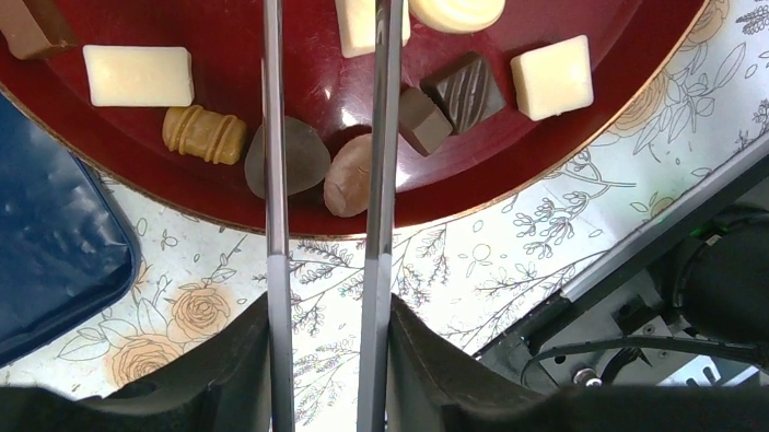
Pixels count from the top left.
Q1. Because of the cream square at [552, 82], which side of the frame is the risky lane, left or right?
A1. Right

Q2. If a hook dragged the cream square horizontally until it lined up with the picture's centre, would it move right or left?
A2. Left

